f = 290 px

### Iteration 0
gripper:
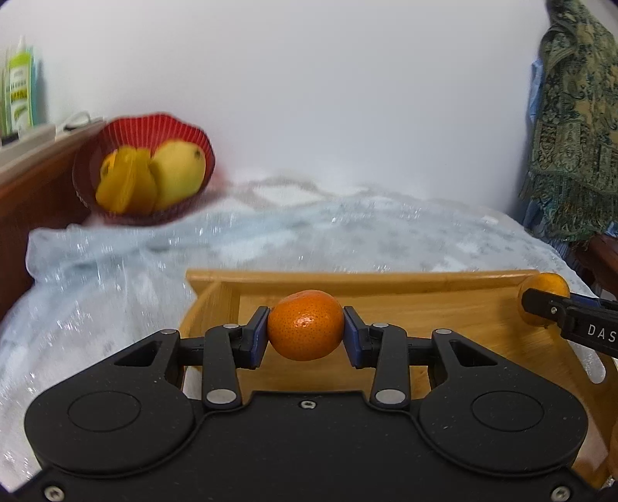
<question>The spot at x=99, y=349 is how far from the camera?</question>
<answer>Around 163 millimetres</answer>
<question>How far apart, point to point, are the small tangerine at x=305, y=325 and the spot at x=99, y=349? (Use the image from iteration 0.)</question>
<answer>Around 166 millimetres</answer>
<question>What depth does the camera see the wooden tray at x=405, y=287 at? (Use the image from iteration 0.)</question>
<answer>Around 238 millimetres</answer>

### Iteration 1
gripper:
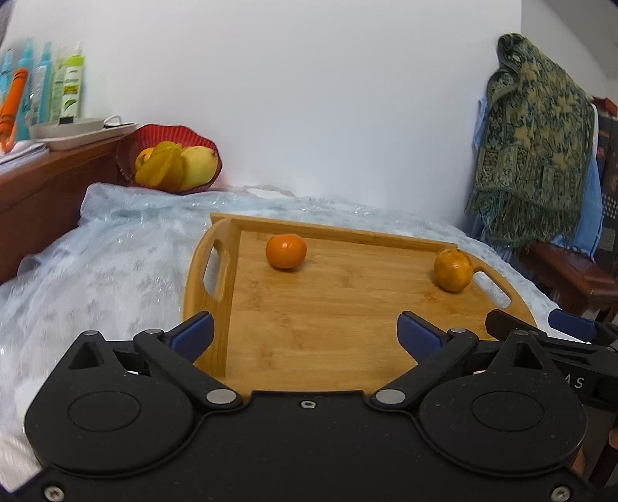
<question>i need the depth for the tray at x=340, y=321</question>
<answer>Around 244 millimetres</answer>
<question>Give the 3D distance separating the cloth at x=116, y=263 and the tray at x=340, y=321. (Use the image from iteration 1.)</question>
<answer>Around 240 millimetres</answer>
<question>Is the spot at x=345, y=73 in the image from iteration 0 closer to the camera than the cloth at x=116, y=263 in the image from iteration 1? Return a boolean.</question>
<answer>False</answer>

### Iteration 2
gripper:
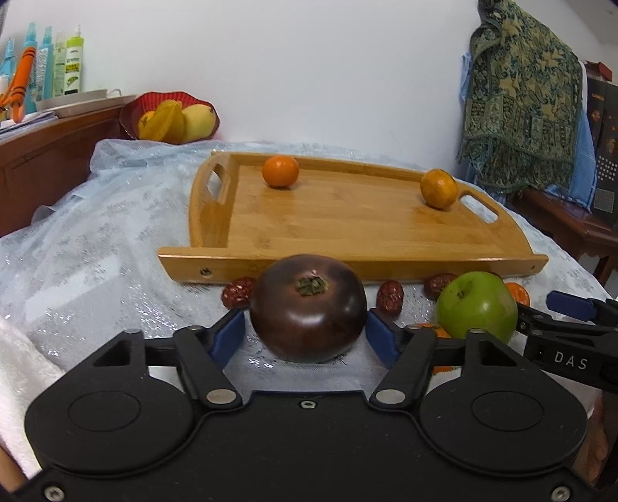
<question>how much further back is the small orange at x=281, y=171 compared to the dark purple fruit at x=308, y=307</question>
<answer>Around 184 millimetres</answer>
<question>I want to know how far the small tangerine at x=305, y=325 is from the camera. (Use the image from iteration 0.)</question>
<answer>Around 121 millimetres</answer>
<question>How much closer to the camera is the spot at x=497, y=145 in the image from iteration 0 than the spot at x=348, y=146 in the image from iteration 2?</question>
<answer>217 millimetres</answer>
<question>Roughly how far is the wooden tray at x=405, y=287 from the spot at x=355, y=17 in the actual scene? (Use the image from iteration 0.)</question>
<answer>Around 454 millimetres</answer>
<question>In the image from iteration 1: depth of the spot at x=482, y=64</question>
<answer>Around 602 millimetres</answer>
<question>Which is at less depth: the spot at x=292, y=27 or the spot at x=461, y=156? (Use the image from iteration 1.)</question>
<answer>The spot at x=292, y=27</answer>
